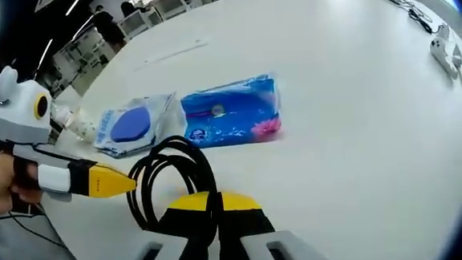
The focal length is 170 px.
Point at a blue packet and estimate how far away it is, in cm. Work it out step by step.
Position in the image: (233, 114)
Endpoints: (185, 116), (279, 106)
Apparent span = sqrt((279 - 185)^2 + (116 - 106)^2) = 95 px
Actual span: about 12.4 cm
Depth = focal length * actual span / apparent span = 170 * 12.4 / 95 = 22.2 cm
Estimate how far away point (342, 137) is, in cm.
14.9
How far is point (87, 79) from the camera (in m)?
4.056
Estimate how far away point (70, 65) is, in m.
3.881
